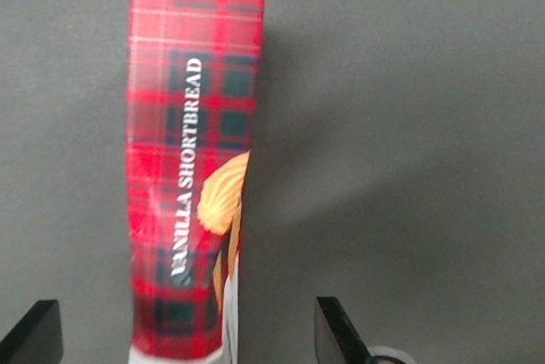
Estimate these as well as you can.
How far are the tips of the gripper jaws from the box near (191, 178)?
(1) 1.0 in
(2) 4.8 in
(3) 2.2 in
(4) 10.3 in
3
